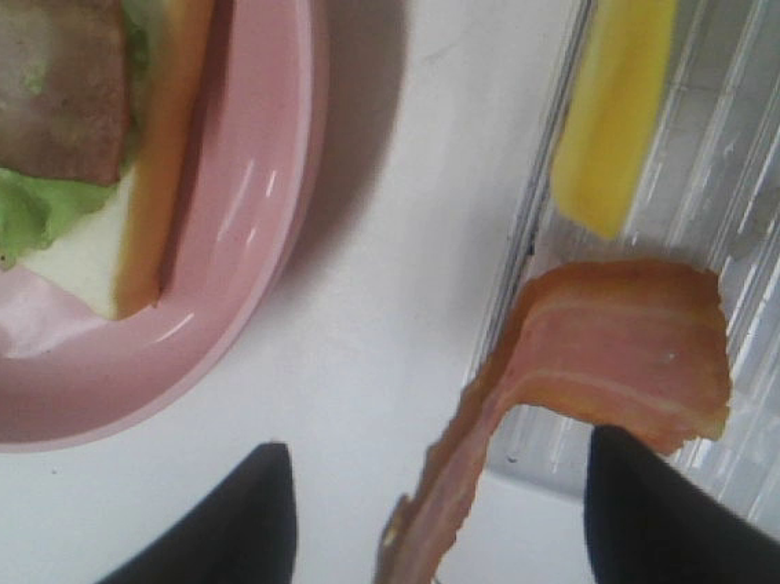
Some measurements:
The fingertips would draw even with the bacon slice at (615, 343) after a forward move of 57 mm.
In this image, the depth of the reddish meat strip at (58, 116) is roughly 152 mm.
Centering the claw on the reddish meat strip at (58, 116) means moving it 80 mm to the left and 57 mm up.
